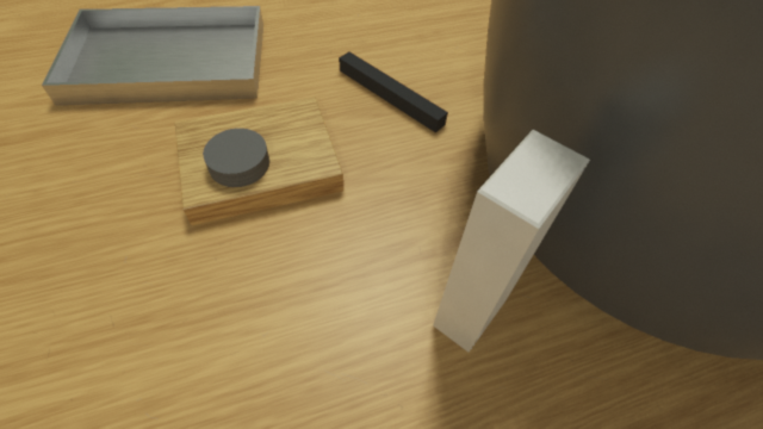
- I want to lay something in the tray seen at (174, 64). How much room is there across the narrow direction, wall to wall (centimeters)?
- 7.4 centimetres
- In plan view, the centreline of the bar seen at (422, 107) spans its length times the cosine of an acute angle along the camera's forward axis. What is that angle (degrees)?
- 50 deg
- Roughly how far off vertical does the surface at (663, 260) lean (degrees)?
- 9 deg
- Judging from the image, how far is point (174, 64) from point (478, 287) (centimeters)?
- 25.1 centimetres
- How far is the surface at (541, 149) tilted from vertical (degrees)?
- 90 deg
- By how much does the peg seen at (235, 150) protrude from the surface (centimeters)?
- 1.0 centimetres
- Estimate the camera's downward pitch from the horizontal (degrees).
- 54 deg
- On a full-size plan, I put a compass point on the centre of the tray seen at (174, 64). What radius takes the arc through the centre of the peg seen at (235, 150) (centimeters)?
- 12.0 centimetres
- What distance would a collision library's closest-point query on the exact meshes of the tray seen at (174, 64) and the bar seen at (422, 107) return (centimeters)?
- 5.2 centimetres
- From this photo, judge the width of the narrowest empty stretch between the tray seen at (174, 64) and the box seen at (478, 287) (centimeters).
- 17.1 centimetres
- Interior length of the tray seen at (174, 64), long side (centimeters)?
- 11.5 centimetres
